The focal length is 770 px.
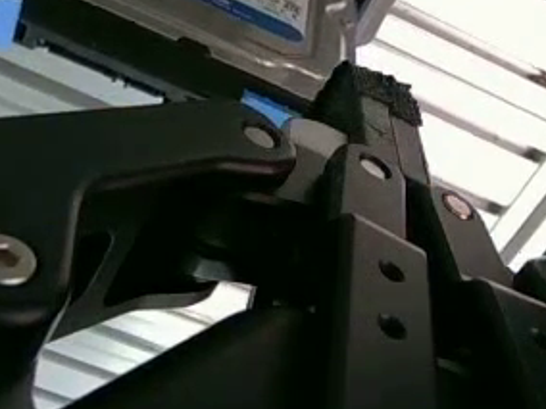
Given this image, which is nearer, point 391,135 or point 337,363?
point 337,363

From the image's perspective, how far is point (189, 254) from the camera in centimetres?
10.9

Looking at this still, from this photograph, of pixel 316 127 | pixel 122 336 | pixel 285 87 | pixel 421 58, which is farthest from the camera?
pixel 122 336

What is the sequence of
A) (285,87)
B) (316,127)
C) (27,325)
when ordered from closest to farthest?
(27,325) → (316,127) → (285,87)

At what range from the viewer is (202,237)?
10.8 centimetres

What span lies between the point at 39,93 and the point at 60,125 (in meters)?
0.334

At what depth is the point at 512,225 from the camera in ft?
1.415

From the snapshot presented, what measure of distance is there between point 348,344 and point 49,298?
0.029m

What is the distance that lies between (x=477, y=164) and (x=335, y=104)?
273mm

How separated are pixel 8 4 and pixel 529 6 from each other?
251 millimetres

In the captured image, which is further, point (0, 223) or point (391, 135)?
point (391, 135)

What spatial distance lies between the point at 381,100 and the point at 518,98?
10.11 inches

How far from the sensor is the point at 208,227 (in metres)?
0.108

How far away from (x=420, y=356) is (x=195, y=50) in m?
0.152

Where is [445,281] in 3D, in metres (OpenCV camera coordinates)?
(0.025, 0.011, 0.109)

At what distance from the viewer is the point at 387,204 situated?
0.114 metres

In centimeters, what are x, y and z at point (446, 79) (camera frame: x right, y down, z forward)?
(8.9, -6.4, 38.4)

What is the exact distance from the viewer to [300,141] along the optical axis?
0.130 metres

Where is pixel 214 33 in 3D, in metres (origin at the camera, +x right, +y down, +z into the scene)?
(-0.017, -0.051, 0.224)

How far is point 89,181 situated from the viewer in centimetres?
8.8

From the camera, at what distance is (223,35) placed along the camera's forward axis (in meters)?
0.226

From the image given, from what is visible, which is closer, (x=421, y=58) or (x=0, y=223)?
(x=0, y=223)

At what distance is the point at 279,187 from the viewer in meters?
0.113
